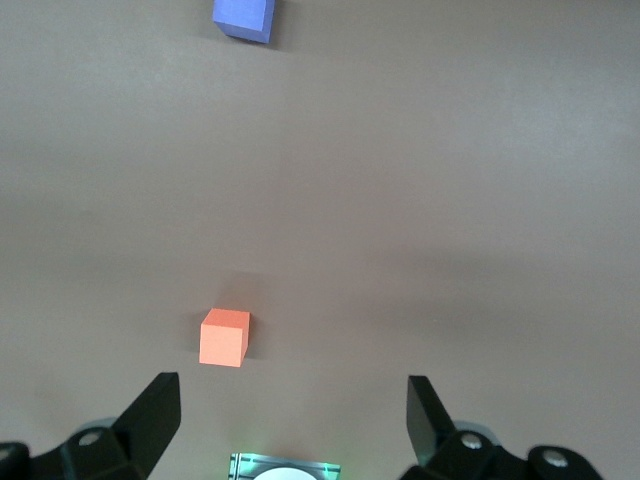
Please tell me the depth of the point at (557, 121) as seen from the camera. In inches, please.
21.5
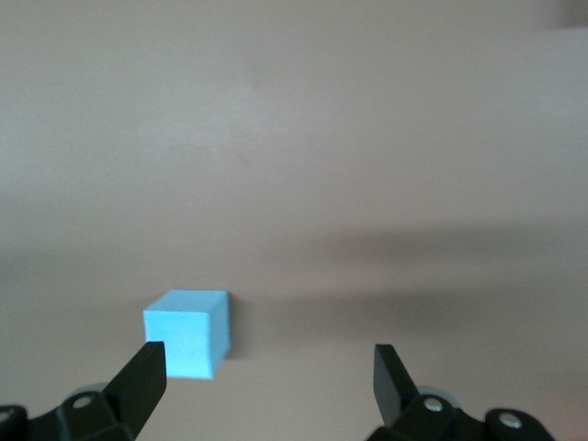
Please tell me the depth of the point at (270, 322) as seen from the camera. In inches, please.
14.1
